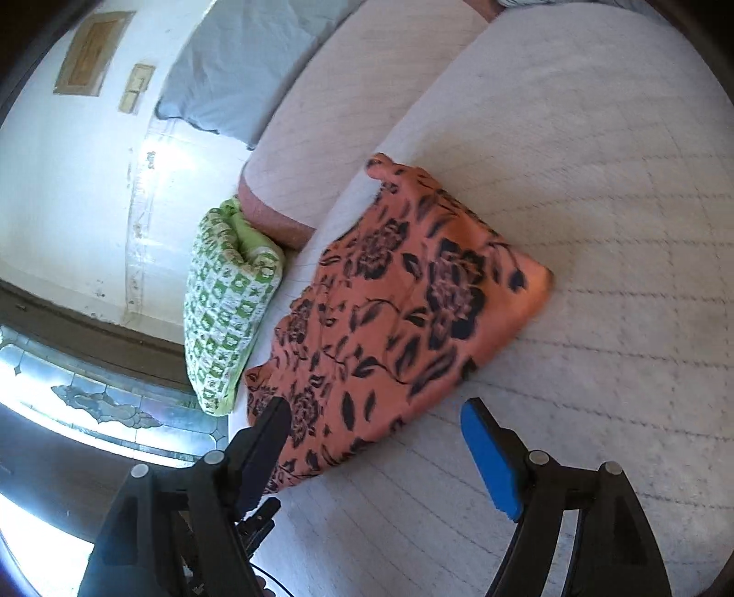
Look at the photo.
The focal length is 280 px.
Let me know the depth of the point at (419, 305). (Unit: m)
Looks like 0.208 metres.

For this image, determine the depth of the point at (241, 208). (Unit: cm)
Estimated at 63.2 centimetres.

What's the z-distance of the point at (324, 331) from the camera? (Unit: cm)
Roughly 32.1 centimetres from the viewpoint.

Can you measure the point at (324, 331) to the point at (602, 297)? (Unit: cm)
It's about 27.3 centimetres.

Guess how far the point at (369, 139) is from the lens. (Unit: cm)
44.9 centimetres or so.

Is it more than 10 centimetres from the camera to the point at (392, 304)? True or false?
true

